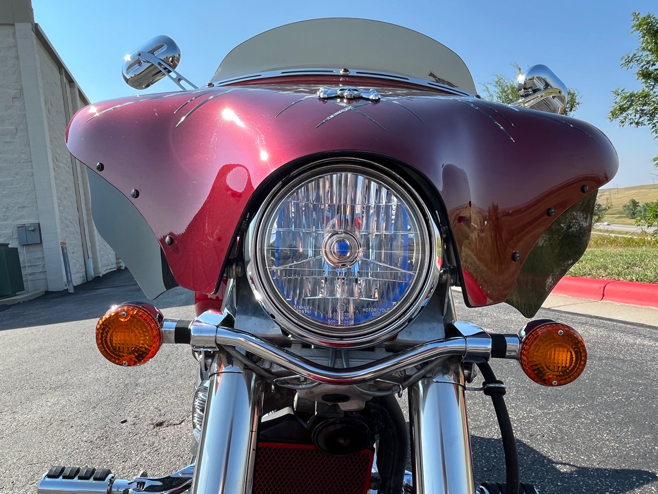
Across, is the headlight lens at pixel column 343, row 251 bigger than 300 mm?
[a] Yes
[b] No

b

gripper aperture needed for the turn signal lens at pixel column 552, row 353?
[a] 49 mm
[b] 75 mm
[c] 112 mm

b

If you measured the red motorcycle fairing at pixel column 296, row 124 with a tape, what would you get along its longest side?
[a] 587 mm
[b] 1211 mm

a

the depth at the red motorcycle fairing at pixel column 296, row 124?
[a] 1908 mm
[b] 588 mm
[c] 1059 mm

b

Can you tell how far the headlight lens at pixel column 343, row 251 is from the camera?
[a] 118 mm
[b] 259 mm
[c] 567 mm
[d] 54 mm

c

